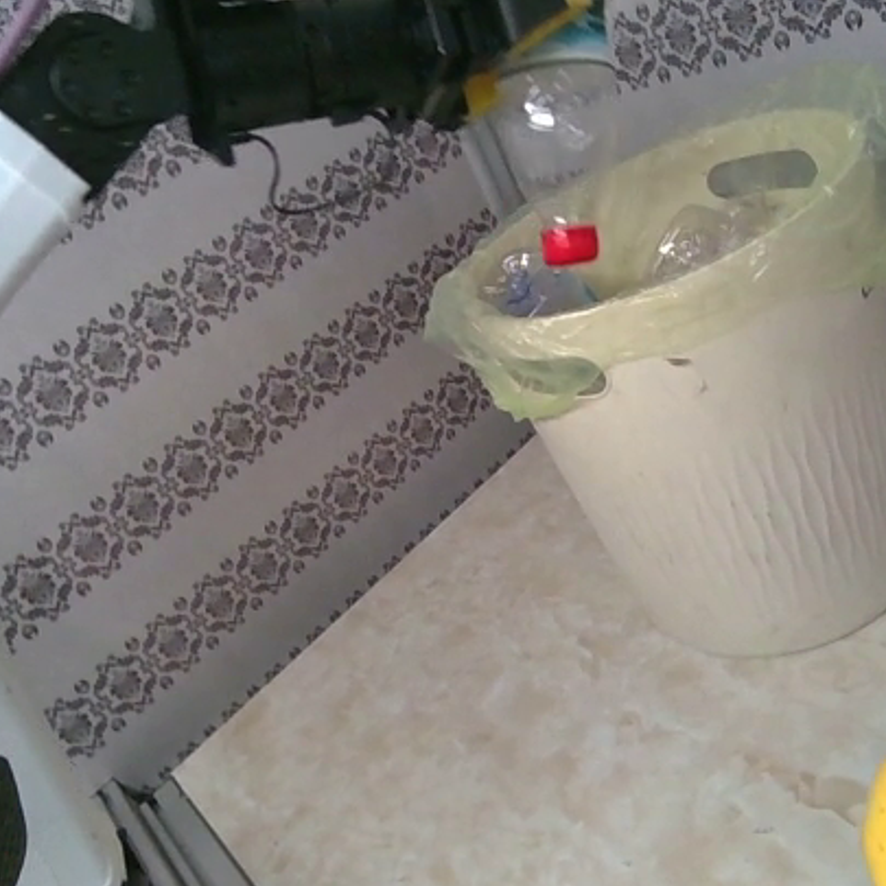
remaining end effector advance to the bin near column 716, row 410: 15 in
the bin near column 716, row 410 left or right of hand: Right
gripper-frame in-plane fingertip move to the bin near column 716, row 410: Right by 6 in / down by 4 in
